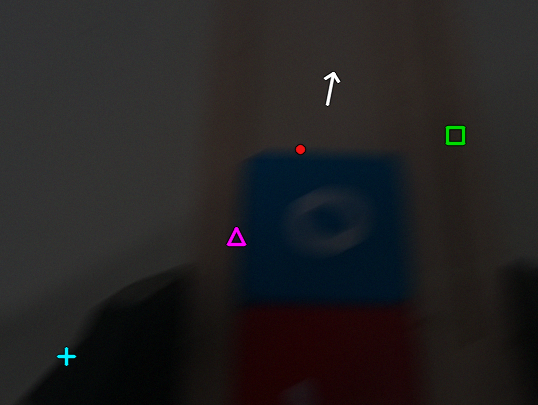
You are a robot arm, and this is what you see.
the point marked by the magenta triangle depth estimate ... 10.5 centimetres
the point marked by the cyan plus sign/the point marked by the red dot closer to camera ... The point marked by the cyan plus sign
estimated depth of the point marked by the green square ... 11.5 centimetres
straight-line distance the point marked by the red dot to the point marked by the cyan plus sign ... 6.6 centimetres
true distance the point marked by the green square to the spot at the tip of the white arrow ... 3.3 centimetres
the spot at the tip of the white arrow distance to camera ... 12.7 centimetres
